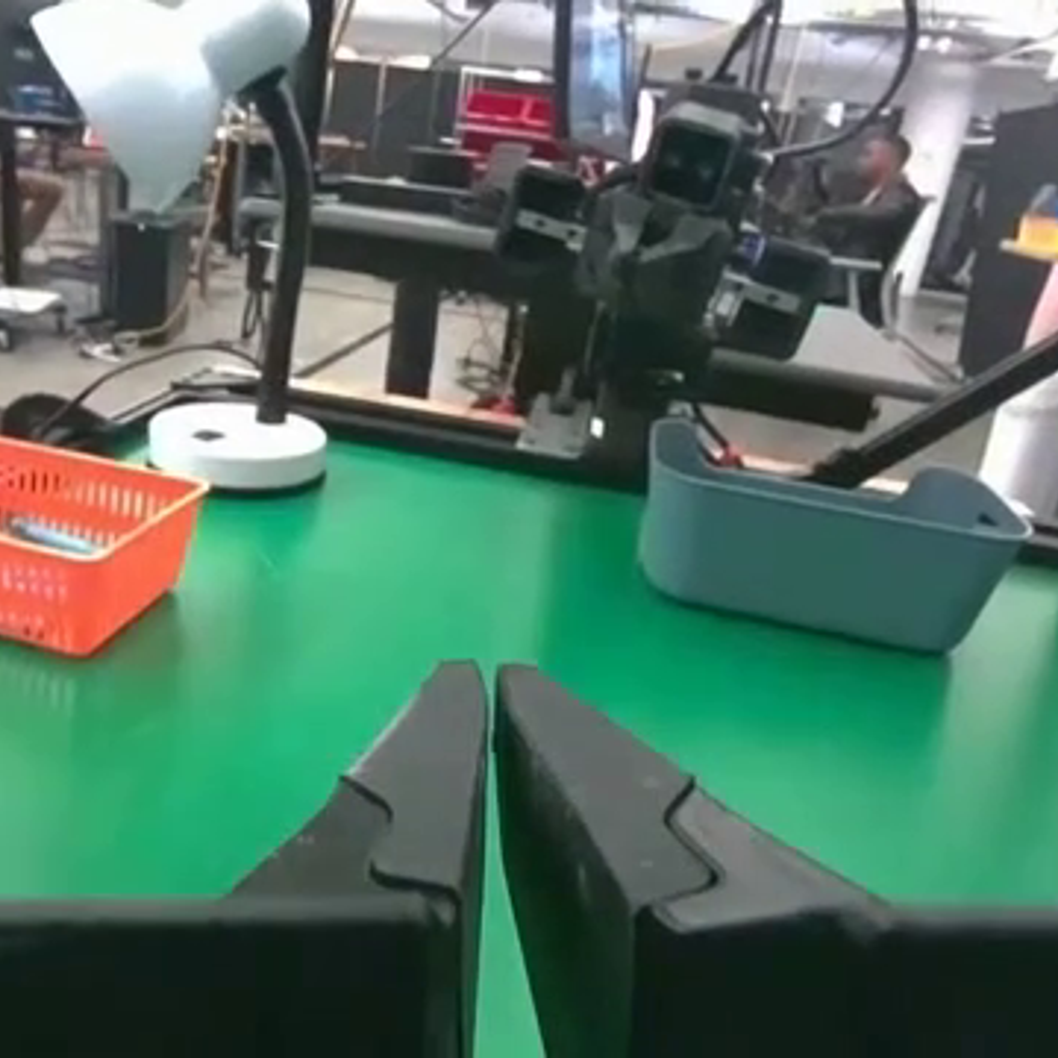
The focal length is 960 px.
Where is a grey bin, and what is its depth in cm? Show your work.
Location: (856, 562)
Edges: (646, 508), (1002, 573)
Apparent size = sqrt((1002 - 646)^2 + (573 - 508)^2) = 362 px
Physical size: about 18.7 cm
Depth = focal length * physical size / apparent size = 960 * 18.7 / 362 = 49.6 cm
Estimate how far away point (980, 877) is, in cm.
35.5
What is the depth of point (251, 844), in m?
0.331
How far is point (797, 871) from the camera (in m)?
0.061
